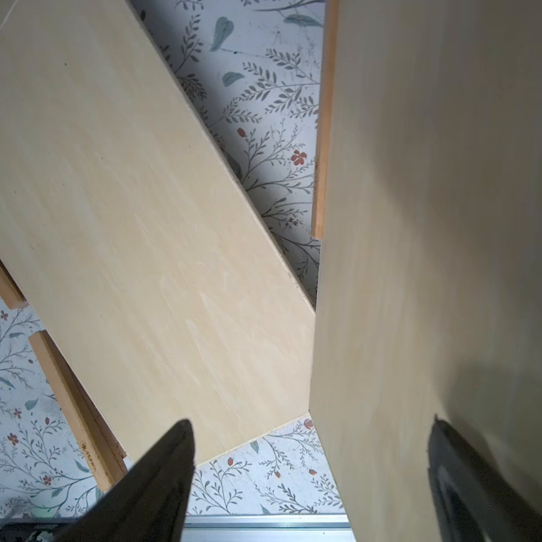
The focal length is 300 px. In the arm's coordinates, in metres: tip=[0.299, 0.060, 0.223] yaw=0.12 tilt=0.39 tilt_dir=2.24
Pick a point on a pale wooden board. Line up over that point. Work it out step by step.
Pale wooden board: at (101, 193)
Going straight down, the gripper lands at: (358, 306)
Offset right in the image ≈ -0.247 m
Offset up in the image ≈ 0.089 m
Image right, in the arm's axes = (cos(yaw), sin(yaw)) = (cos(0.12), sin(0.12)) = (0.993, 0.120)
Image up, in the arm's axes = (-sin(yaw), cos(yaw)) = (-0.120, 0.993)
Move = offset right · image right + offset up · image up = -0.247 · (0.993, 0.120) + 0.089 · (-0.120, 0.993) = (-0.256, 0.059) m
Goal = tip + move = (0.299, 0.060) + (-0.256, 0.059) = (0.043, 0.119) m
Distance to move = √((-0.256)² + 0.059²) = 0.263 m
Lined up before moving (within 0.02 m)? 0.263 ≥ 0.02, so no
